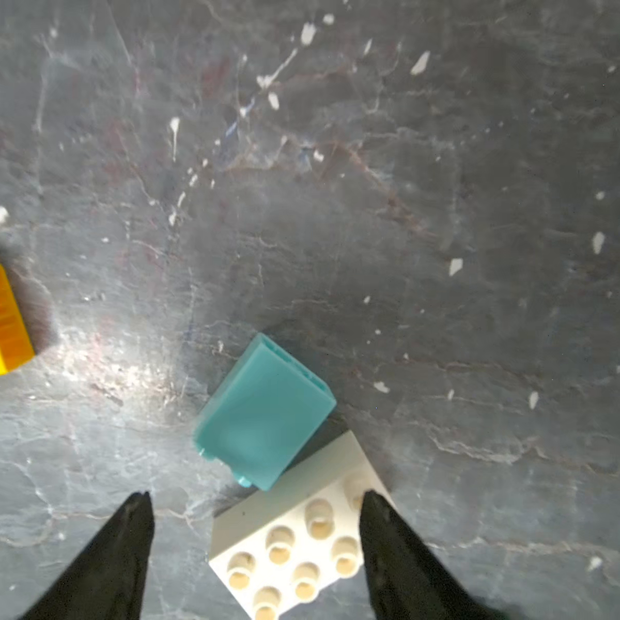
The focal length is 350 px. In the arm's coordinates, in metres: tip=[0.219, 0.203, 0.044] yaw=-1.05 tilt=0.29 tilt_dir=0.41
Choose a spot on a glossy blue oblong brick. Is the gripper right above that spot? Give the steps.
Glossy blue oblong brick: pixel (270, 405)
Spot straight below the gripper: (260, 462)
Gap right in the image ≈ 0.003 m
Gap up in the image ≈ 0.019 m
Image right, in the arm's axes = (cos(yaw), sin(yaw)) = (cos(-1.05), sin(-1.05)) = (0.498, -0.867)
Image up, in the arm's axes = (-sin(yaw), cos(yaw)) = (0.867, 0.498)
Move = gap right × image right + gap up × image up = 0.003 × (0.498, -0.867) + 0.019 × (0.867, 0.498) = (0.018, 0.007) m
Target = tip + move = (0.219, 0.203) + (0.018, 0.007) = (0.237, 0.210) m
Distance to move = √(0.018² + 0.007²) = 0.019 m
Lined up (within 0.02 m)? 0.019 < 0.02, so yes
